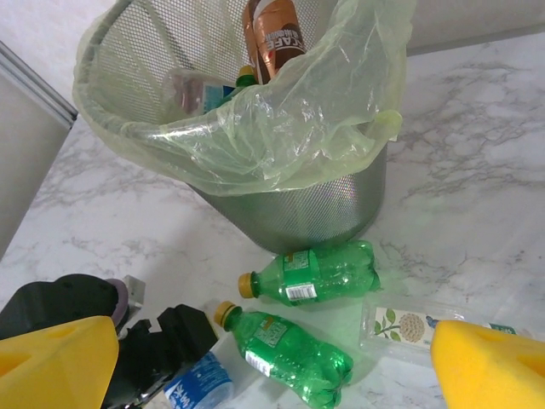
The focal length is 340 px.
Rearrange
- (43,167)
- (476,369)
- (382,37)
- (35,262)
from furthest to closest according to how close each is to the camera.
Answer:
(43,167)
(35,262)
(382,37)
(476,369)

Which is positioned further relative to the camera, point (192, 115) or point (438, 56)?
point (438, 56)

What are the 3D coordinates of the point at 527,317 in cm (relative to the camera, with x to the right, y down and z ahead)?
(25.2, 10.9, 32.7)

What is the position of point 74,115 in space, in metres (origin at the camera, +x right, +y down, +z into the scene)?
(-0.505, -0.234, 0.849)

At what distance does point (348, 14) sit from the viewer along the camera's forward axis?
171mm

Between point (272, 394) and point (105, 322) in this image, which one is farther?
point (272, 394)

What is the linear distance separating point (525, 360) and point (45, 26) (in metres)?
0.84

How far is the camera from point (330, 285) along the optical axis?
35.5cm

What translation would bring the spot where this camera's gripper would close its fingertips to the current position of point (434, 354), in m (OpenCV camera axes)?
(0.045, 0.005, 0.000)

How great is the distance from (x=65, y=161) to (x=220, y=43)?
52.4cm

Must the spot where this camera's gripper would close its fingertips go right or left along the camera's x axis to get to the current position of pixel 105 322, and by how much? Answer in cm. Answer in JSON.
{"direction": "left", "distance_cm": 4.5}

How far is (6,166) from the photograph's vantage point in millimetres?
720

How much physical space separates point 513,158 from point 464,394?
42.9cm

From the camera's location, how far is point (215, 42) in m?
0.39

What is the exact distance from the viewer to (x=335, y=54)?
16.5 centimetres

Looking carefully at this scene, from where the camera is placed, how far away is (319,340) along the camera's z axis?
378 mm

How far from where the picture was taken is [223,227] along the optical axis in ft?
1.65

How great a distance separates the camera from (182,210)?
0.55 metres

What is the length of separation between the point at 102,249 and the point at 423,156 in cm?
52.2

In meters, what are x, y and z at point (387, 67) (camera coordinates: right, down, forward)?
(0.059, -0.071, 0.170)

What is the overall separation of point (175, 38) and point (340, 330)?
1.215 feet

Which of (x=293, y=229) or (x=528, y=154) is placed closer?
(x=293, y=229)

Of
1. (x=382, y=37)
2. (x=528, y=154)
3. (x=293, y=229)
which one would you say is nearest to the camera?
(x=382, y=37)

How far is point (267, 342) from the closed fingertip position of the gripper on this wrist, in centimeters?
26.4

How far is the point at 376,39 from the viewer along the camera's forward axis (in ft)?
0.55

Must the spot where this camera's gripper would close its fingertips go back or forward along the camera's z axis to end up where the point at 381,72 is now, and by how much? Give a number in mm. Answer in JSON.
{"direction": "forward", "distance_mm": 75}

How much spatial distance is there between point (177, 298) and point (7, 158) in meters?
0.57
